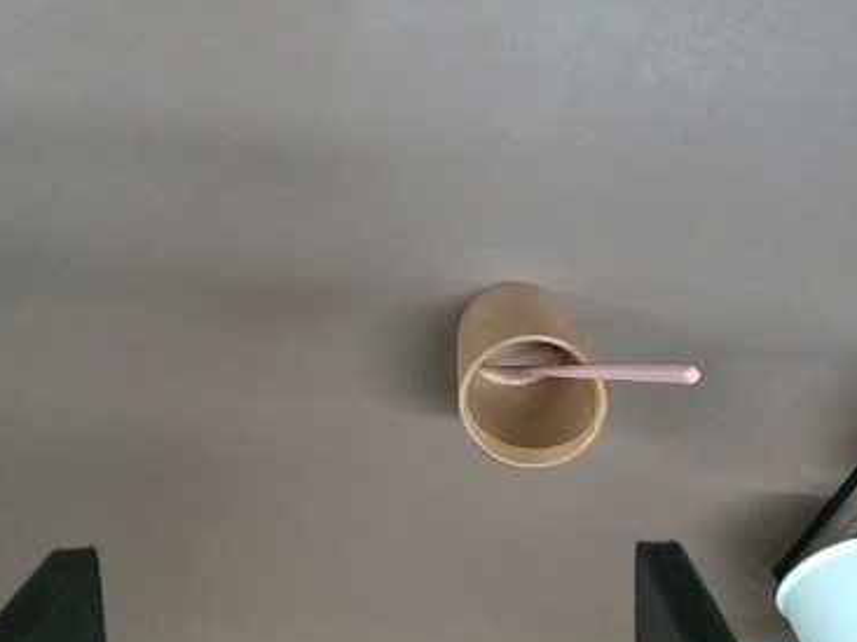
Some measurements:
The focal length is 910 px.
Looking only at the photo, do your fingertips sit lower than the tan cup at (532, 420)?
Yes.
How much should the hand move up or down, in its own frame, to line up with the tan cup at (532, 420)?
Down 10 cm.
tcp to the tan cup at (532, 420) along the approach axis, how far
38 cm.
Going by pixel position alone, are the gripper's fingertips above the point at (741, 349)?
No.
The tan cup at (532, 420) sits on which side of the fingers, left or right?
Right.
